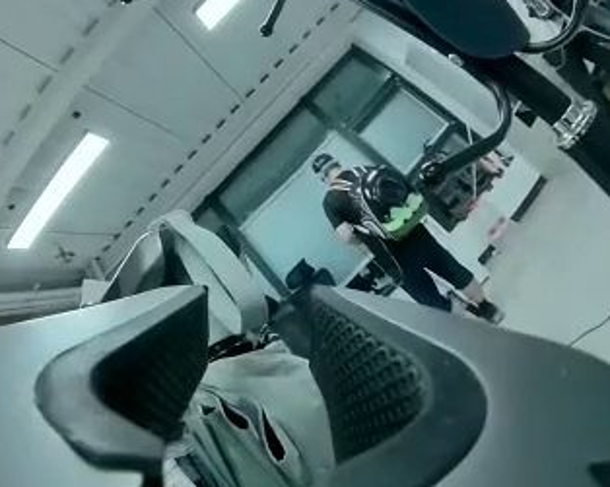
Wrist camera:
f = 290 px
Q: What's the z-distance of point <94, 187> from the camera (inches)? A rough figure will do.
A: approximately 88 inches
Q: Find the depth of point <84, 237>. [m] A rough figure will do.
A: approximately 2.74 metres
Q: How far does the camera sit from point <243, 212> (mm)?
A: approximately 3458 millimetres
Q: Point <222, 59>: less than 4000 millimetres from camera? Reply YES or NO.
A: YES
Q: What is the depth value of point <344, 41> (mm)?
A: approximately 2800 millimetres
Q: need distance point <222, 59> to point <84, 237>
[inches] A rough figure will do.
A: approximately 96 inches
